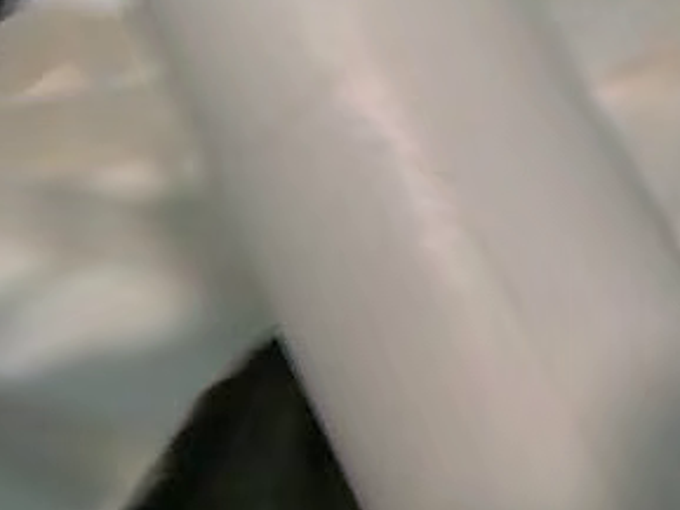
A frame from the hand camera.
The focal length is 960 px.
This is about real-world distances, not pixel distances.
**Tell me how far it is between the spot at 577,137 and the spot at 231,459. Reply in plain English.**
They're about 3.8 centimetres apart.

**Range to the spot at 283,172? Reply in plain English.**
I'd estimate 7.8 centimetres.

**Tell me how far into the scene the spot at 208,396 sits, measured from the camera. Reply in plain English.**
About 7.7 centimetres from the camera.

